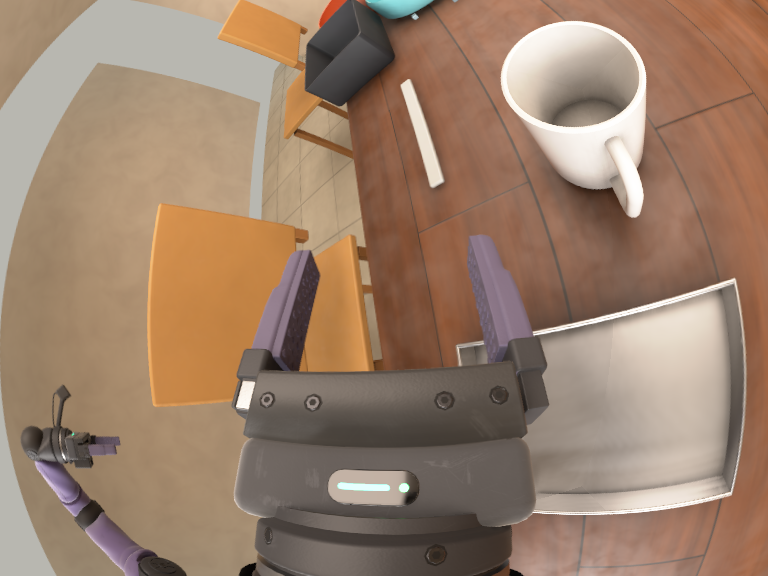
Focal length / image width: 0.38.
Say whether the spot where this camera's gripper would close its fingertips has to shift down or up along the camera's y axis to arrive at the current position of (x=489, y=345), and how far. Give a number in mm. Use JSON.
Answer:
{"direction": "down", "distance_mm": 34}

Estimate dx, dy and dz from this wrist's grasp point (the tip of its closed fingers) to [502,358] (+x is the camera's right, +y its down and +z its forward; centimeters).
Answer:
(3.5, 3.7, -4.2)

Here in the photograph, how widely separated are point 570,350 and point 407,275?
185 mm

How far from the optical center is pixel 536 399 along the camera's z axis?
6.9cm

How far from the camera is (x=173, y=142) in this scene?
241.2 centimetres

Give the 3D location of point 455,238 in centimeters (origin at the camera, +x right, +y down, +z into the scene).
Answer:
(7.0, -4.8, 27.7)

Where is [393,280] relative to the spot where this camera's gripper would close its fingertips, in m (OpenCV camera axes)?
(0.008, 0.006, 0.203)

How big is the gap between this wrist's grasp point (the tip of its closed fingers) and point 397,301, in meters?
0.199

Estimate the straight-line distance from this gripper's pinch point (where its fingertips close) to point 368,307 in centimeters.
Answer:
137.3

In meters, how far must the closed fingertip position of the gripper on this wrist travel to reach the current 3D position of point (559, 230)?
0.162

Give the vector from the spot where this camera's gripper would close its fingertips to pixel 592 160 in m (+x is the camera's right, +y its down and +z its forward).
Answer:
(0.127, -0.065, 0.008)

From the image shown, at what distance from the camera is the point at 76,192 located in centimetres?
155.6

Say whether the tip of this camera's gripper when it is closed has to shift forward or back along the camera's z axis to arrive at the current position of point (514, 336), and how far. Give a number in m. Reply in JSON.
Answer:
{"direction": "back", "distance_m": 0.047}

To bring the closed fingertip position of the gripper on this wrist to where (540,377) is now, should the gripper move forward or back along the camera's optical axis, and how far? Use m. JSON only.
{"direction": "back", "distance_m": 0.057}

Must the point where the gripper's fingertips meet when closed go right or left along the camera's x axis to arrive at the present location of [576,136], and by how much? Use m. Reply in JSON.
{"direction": "right", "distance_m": 0.100}

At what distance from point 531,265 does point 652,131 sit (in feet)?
0.538

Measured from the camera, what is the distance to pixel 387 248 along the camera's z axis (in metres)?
0.342

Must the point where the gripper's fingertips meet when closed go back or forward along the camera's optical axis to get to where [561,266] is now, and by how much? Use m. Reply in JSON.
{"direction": "forward", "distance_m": 0.075}

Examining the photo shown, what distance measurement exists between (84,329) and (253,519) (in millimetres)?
2307

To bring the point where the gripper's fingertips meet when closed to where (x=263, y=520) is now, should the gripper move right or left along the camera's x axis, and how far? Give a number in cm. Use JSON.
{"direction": "left", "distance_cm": 2.9}
